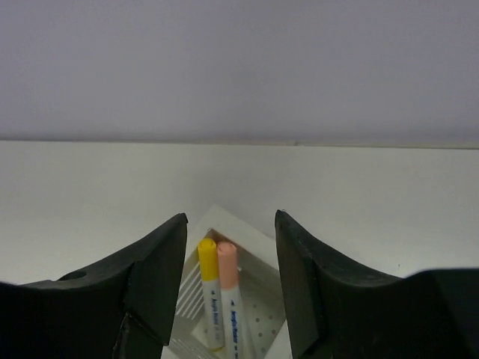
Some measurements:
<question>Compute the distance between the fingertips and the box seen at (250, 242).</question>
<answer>5.3 centimetres</answer>
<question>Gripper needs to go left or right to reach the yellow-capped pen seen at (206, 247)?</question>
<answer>left</answer>
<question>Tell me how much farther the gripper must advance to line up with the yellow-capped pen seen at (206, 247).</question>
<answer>1.2 centimetres</answer>
